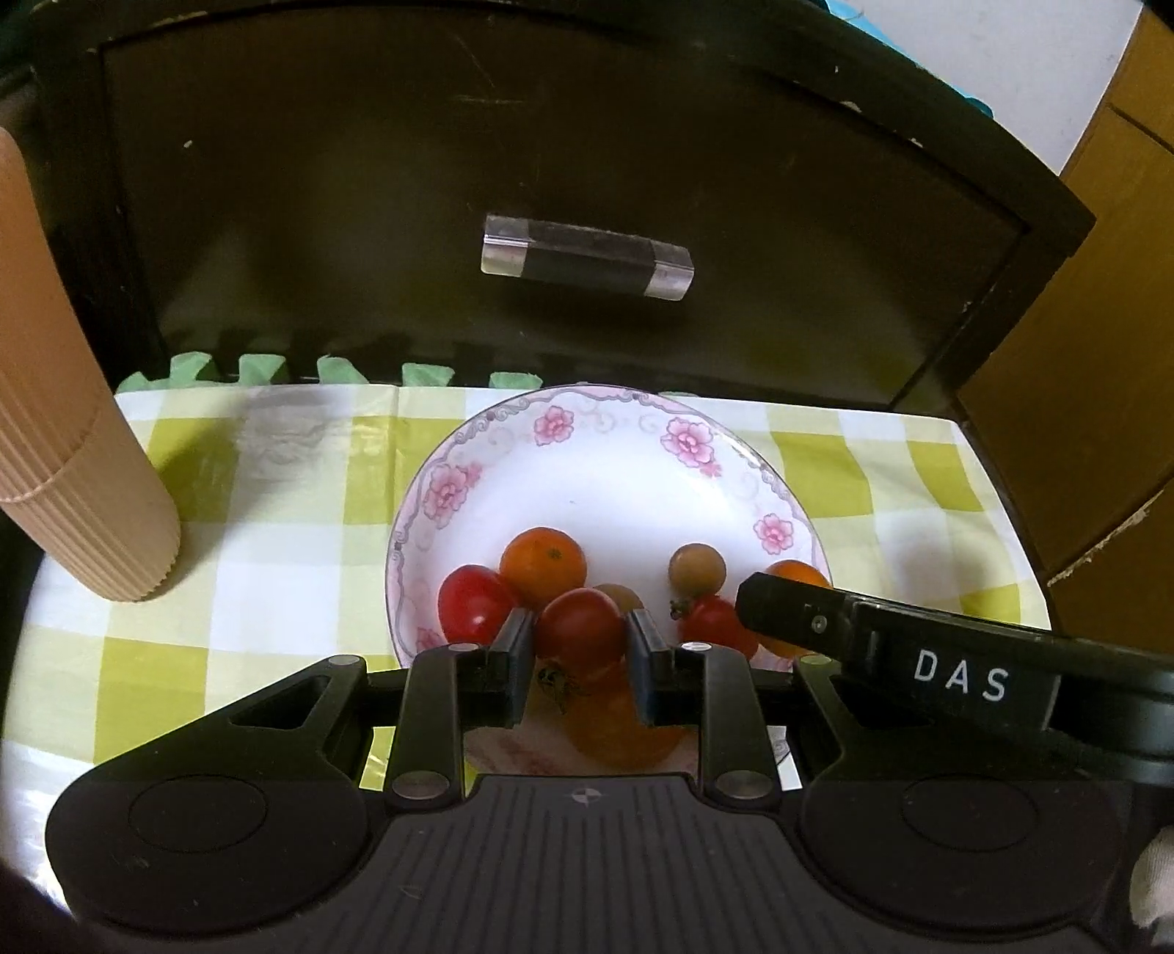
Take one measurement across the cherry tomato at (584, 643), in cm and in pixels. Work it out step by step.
Real size ≈ 2.7 cm
Edges: (557, 597), (599, 669)
Size in pixels = sqrt((599 - 557)^2 + (669 - 597)^2) = 83 px
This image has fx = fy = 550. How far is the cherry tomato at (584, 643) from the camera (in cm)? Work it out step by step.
Depth = focal length * real size / size in pixels = 550 * 2.7 / 83 = 17.9 cm
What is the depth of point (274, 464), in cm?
22.5
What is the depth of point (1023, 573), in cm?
28.4
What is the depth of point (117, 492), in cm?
13.5
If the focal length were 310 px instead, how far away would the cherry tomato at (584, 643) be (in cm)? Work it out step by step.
Depth = focal length * real size / size in pixels = 310 * 2.7 / 83 = 10.1 cm
